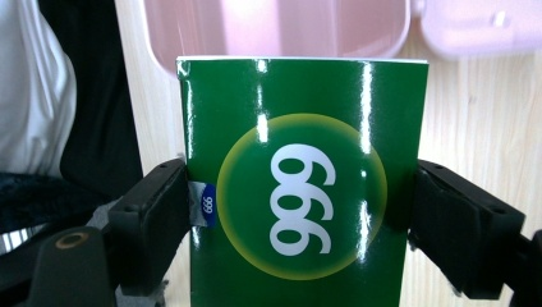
**Question:** Estimate the camera's range to the shiny green cardboard box at <301, 186>. Use metres. If it isn't there, say "missing".
**Answer:** 0.086 metres.

